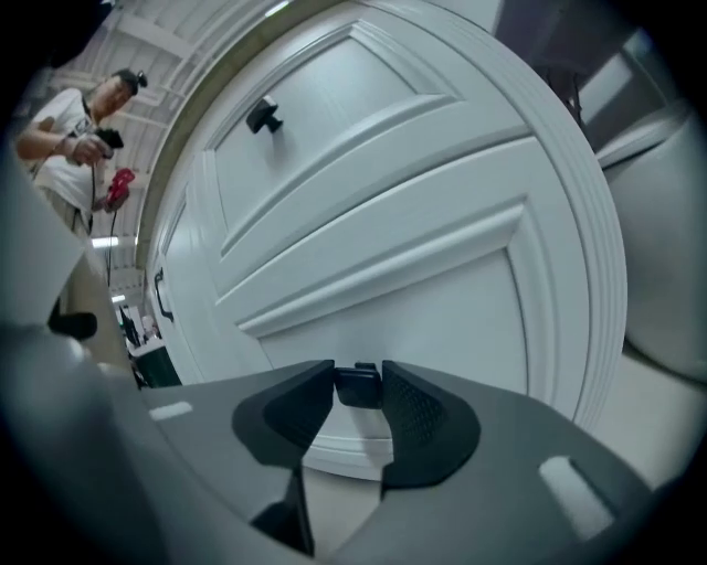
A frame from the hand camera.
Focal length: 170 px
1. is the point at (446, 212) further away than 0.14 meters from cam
No
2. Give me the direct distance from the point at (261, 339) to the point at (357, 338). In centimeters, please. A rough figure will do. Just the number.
9
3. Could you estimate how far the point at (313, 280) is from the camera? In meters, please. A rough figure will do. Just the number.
0.09
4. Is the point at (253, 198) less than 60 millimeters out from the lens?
No
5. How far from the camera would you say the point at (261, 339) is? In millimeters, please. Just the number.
126
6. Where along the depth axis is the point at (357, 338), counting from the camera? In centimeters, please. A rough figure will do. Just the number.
9
